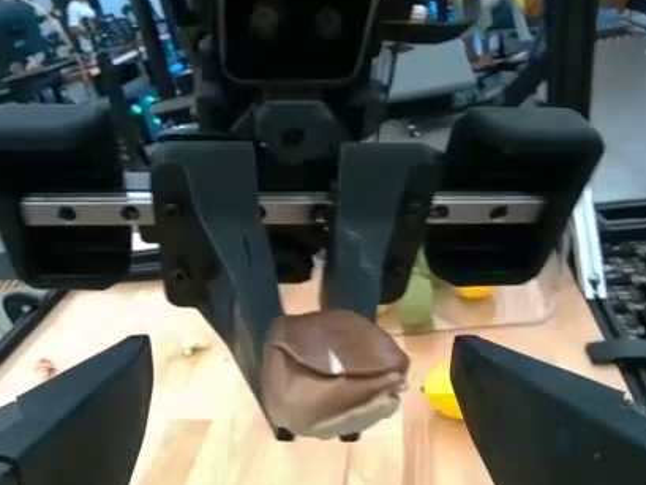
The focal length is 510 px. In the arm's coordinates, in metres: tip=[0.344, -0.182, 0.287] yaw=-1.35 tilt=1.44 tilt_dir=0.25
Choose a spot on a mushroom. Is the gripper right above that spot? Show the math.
Mushroom: at (335, 373)
Going straight down, the gripper lands at: (304, 367)
Offset right in the picture ≈ 0.006 m
Offset up in the picture ≈ -0.017 m
Picture right, in the arm's axes = (cos(yaw), sin(yaw)) = (cos(-1.35), sin(-1.35)) = (0.219, -0.976)
Picture up, in the arm's axes = (-sin(yaw), cos(yaw)) = (0.976, 0.219)
Move = offset right × picture right + offset up × picture up = 0.006 × (0.219, -0.976) + (-0.017) × (0.976, 0.219) = (-0.015, -0.010) m
Goal = tip + move = (0.344, -0.182) + (-0.015, -0.010) = (0.329, -0.192) m
Length of the move = √((-0.015)² + (-0.010)²) = 0.018 m
Lined up (within 0.02 m)? 0.018 < 0.02, so yes
